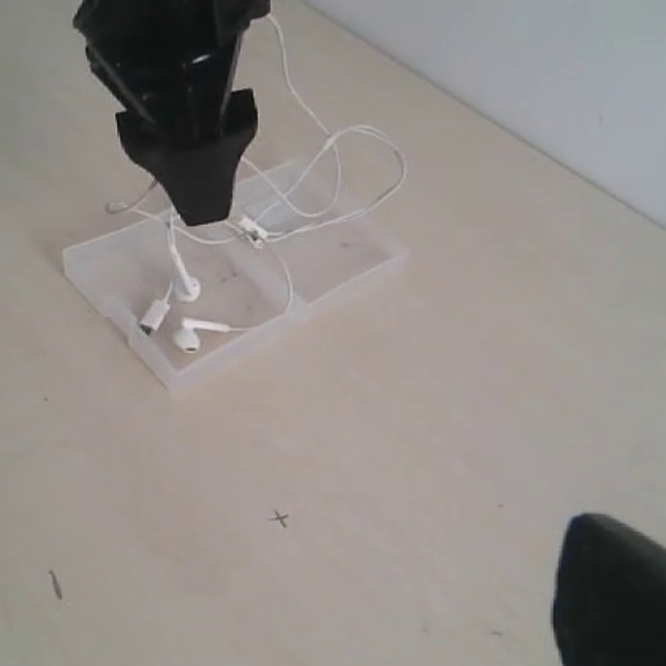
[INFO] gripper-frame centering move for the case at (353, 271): right 3.0 in, then down 2.4 in
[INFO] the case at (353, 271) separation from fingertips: 16.4 in
